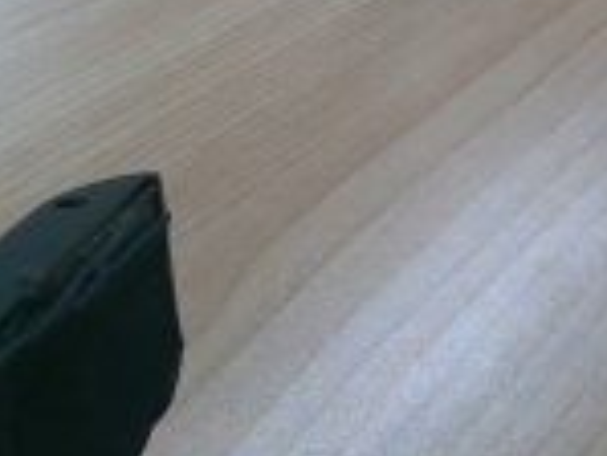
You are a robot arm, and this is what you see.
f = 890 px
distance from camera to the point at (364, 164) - 7 inches
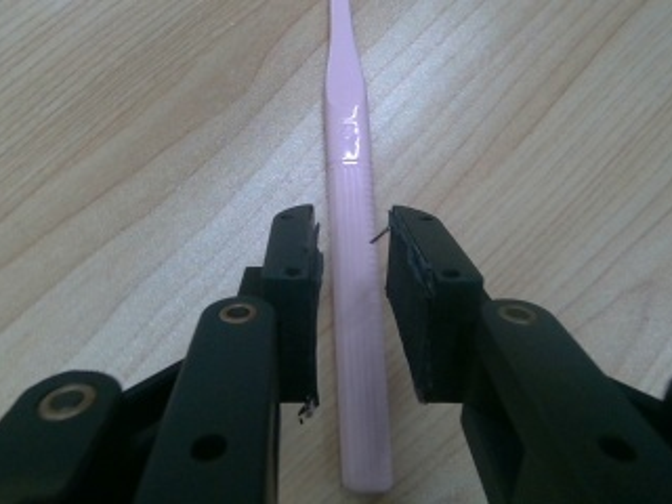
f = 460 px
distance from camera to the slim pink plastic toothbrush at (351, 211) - 5 inches
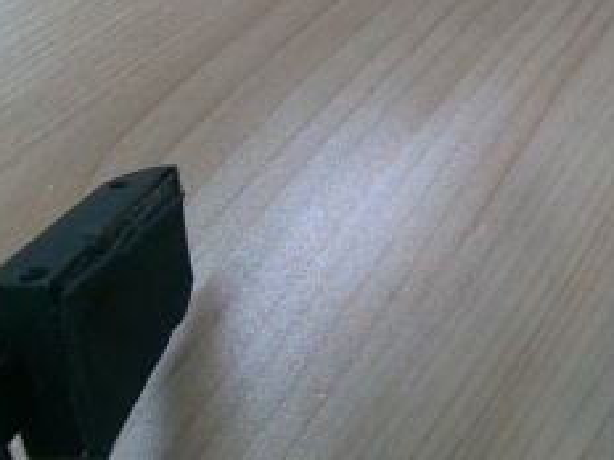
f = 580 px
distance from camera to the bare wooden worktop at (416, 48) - 6 inches
